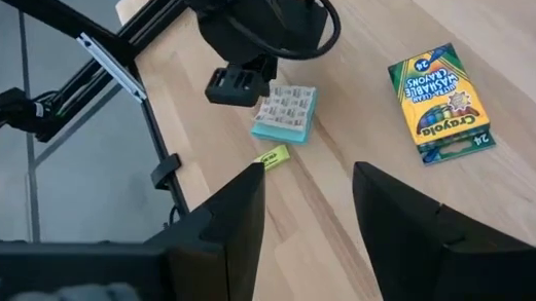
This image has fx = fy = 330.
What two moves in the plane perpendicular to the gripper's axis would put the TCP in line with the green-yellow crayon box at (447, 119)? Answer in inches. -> 6.4 inches to the right and 2.5 inches down
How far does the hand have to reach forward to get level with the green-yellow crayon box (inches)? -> 8.6 inches
